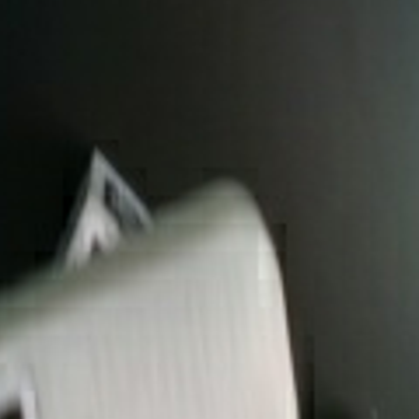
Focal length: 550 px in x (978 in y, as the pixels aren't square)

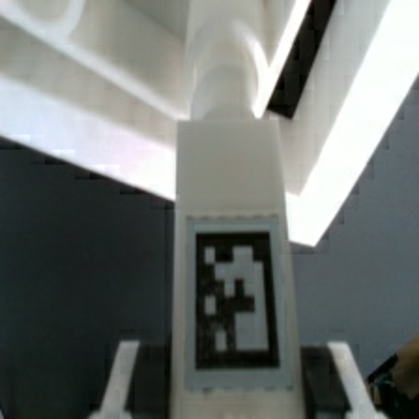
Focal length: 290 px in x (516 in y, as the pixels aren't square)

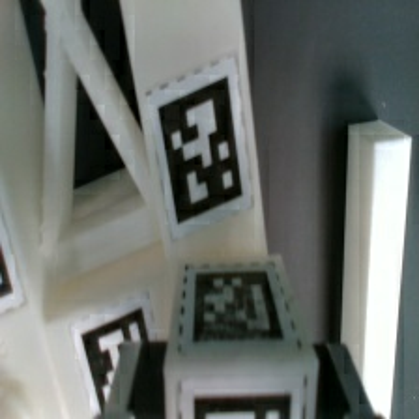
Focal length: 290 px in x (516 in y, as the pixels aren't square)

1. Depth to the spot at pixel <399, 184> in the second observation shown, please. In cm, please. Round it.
18cm
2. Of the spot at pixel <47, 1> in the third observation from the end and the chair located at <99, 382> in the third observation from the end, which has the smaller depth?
The chair located at <99, 382> in the third observation from the end
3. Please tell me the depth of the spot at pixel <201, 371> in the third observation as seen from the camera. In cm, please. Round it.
6cm
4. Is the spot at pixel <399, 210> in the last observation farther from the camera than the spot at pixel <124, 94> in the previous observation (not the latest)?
Yep
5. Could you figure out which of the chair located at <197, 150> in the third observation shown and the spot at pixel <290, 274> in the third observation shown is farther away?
The spot at pixel <290, 274> in the third observation shown
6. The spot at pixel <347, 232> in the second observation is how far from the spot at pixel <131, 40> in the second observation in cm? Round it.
15cm
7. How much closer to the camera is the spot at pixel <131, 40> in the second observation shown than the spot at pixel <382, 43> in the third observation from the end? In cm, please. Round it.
8cm
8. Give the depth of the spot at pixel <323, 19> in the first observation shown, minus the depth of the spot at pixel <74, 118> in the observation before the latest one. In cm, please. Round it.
7cm
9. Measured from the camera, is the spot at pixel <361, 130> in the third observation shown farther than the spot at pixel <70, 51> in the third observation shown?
Yep
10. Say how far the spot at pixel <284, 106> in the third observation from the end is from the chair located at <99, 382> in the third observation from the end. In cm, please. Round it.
11cm
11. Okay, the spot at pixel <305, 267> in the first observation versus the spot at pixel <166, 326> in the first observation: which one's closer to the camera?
The spot at pixel <166, 326> in the first observation
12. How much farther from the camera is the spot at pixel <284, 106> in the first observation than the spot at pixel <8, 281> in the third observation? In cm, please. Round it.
10cm
